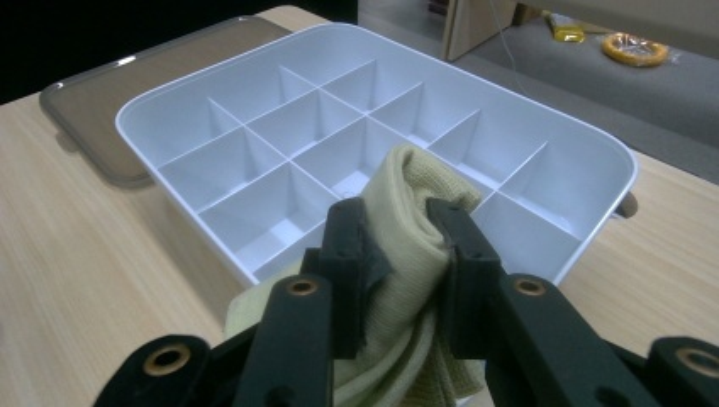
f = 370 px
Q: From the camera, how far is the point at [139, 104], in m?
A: 0.284 m
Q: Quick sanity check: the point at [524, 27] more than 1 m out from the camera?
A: yes
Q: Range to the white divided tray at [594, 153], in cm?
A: 25.8 cm
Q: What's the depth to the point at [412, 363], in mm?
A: 84 mm
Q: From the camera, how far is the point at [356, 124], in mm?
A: 304 mm
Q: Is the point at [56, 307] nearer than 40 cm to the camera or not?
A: yes
